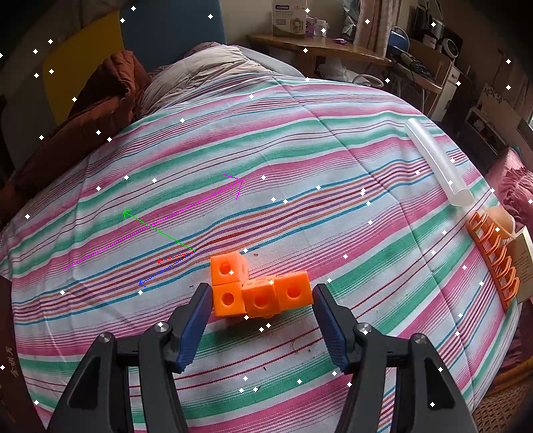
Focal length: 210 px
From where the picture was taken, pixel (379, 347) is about 6.0 cm away.
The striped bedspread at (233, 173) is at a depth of 19.0 cm.
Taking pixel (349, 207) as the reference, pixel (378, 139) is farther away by 5.0 cm.
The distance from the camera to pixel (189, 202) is 17.5 cm.
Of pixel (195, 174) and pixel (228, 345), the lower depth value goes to pixel (228, 345).
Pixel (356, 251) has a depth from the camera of 14.8 cm.
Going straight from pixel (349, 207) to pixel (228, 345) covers 14.7 cm.
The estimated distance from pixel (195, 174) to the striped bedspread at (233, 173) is 3.8 cm.
